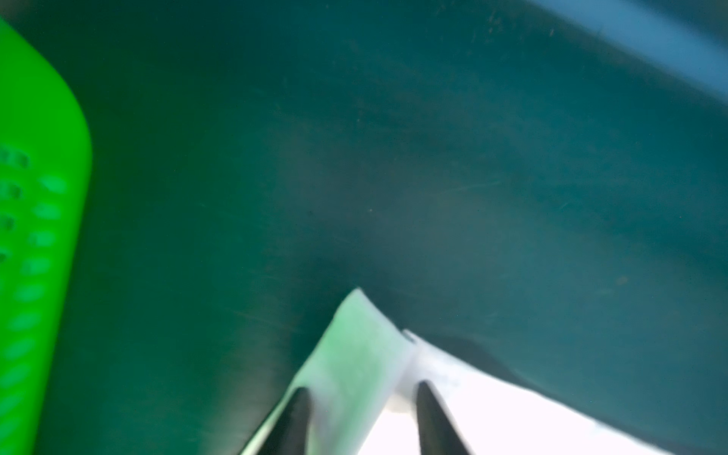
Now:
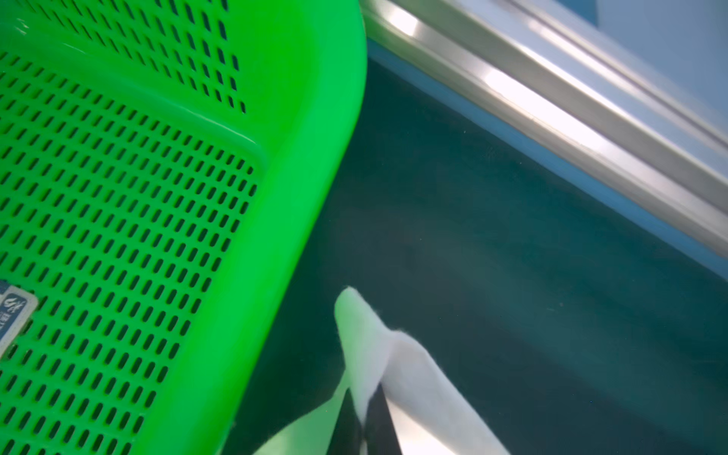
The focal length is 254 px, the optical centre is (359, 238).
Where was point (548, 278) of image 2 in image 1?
[588, 247]
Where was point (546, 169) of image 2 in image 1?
[589, 51]
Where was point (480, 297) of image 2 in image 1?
[474, 297]
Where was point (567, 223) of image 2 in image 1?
[624, 147]
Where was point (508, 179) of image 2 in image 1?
[518, 82]
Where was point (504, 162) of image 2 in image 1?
[509, 52]
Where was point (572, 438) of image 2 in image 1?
out of view
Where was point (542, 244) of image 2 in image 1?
[579, 191]
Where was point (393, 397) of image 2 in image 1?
moved
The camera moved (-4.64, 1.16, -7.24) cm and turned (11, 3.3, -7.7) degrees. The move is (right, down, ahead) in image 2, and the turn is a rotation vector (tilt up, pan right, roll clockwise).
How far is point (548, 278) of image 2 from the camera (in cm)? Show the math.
Match in image 1: (588, 247)
Lens distortion: small
Without the rotation = (588, 247) rotated by (-11, -3.3, 7.7) degrees = (564, 325)
Disparity in y = 325 - 278 = 47 px
Pixels from centre = 325 - 238 = 87 px
Depth = (focal length * move down - pixels from centre * move ahead) / disparity = (254 * 1.16 - 87 * (-7.24)) / 47 = (294.64 - (-629.88)) / 47 = 924.52 / 47 = 19.7 cm
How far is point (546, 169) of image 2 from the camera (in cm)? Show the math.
Match in image 1: (589, 51)
Lens distortion: small, but non-square pixels can throw off triangulation
Estimated depth ~ 20.3 cm
